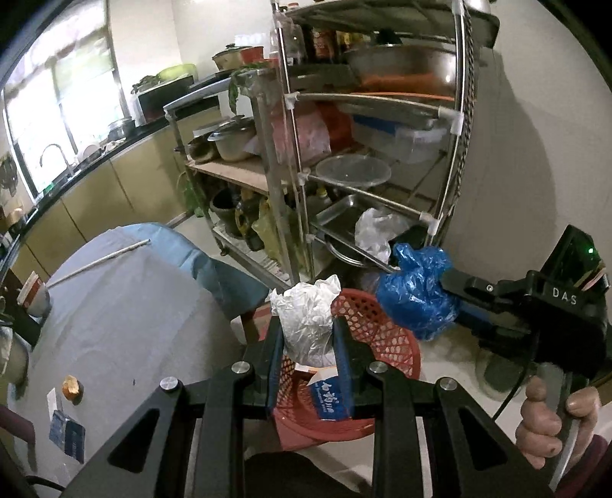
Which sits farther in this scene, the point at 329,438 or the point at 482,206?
the point at 482,206

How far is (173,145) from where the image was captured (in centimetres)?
127.5

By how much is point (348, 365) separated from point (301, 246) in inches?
24.93

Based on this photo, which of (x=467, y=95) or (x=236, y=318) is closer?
(x=467, y=95)

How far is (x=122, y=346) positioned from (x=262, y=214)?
605 mm

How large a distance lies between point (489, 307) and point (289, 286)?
750mm

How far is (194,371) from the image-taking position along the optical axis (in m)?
0.258

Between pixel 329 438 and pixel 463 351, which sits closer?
pixel 329 438

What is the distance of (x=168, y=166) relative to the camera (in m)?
1.318

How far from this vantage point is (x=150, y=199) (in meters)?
1.329

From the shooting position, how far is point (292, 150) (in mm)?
480

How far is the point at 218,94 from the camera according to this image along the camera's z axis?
1.268 metres

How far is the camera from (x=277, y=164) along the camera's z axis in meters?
0.514

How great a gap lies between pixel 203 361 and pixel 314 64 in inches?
26.44

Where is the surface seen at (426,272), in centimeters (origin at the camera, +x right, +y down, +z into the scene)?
(9.2, 0.7, 16.3)

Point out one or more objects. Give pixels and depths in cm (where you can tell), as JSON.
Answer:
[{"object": "long white stick", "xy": [100, 261]}, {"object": "blue-and-white carton", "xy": [329, 398], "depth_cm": 33.3}, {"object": "paper cup", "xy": [33, 295]}, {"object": "crumpled white plastic bag", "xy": [308, 322], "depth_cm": 12.2}, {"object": "blue packet", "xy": [67, 433]}, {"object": "table", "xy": [126, 326], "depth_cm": 31.4}]

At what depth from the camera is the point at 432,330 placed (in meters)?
0.164

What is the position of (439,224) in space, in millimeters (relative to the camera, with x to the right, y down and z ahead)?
(240, -68, 369)
